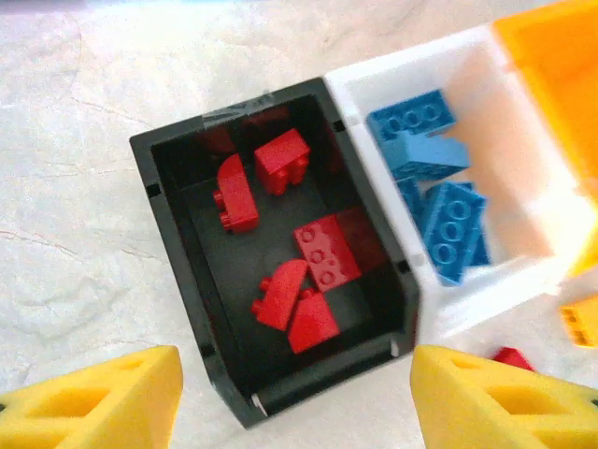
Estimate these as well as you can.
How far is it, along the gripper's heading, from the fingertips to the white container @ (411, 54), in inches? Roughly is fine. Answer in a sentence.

The gripper's remaining advance to be level with the white container @ (411, 54) is 7 inches.

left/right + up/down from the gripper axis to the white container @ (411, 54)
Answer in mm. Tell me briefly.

Move 74 millimetres to the right and 68 millimetres up.

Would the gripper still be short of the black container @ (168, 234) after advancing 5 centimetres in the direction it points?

Yep

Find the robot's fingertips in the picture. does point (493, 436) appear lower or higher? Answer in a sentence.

In the picture, point (493, 436) appears lower than the robot's fingertips.

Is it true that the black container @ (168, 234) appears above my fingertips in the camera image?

Yep.

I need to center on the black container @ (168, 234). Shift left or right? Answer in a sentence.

To reach the black container @ (168, 234), the hand has to go left.

